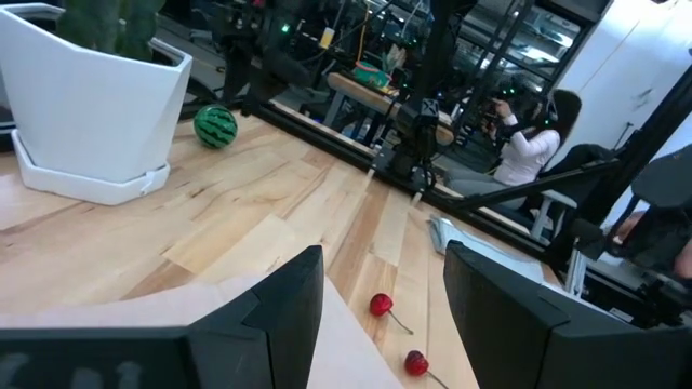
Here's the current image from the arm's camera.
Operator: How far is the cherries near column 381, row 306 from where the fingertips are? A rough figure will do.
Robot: 0.26 m.
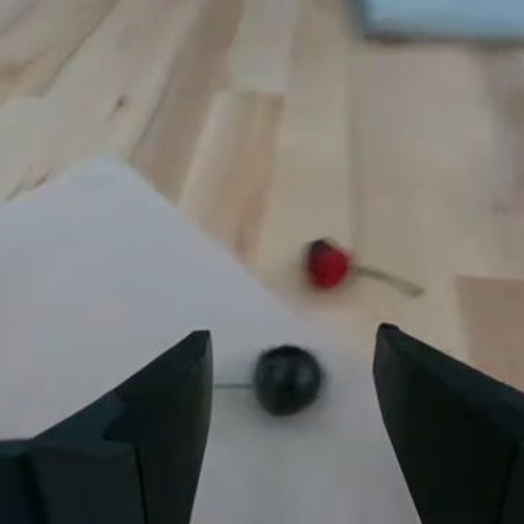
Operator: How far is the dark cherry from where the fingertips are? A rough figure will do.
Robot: 0.05 m.
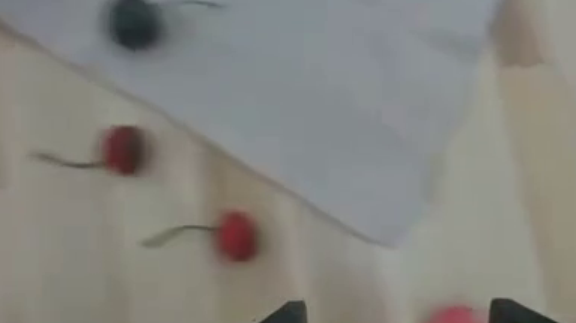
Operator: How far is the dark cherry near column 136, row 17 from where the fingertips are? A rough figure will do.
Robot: 0.20 m.
